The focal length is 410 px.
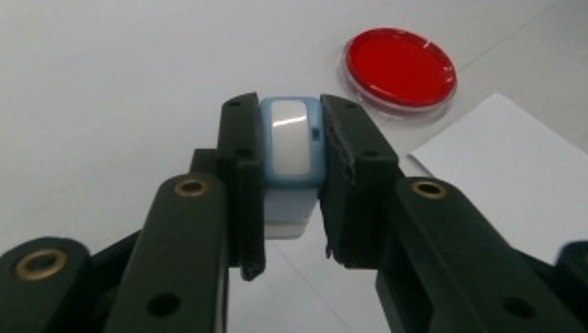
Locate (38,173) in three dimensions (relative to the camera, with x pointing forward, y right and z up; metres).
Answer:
(0.203, -0.136, -0.004)

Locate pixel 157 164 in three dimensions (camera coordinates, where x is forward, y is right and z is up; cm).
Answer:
(22.0, -7.6, 0.1)

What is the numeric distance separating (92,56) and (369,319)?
232mm

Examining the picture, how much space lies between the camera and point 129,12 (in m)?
0.290

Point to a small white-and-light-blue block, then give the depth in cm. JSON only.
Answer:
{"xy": [289, 162], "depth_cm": 10.3}

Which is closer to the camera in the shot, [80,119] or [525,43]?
[80,119]

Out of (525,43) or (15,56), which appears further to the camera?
(525,43)

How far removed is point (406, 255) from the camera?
0.265 feet

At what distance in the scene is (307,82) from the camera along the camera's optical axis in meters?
0.278

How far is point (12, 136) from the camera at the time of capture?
21.4cm

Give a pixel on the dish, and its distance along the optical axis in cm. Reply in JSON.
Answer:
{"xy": [400, 67], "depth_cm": 28.2}

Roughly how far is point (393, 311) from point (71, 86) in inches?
9.38

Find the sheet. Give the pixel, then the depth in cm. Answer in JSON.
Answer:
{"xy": [536, 175], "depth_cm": 26.2}

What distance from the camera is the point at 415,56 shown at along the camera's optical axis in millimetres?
292

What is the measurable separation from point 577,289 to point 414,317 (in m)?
0.026

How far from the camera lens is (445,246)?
6.6cm

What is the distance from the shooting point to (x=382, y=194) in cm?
8.8

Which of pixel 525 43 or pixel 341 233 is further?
pixel 525 43

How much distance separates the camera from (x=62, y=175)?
20.6cm

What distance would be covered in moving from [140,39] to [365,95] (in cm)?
16.0
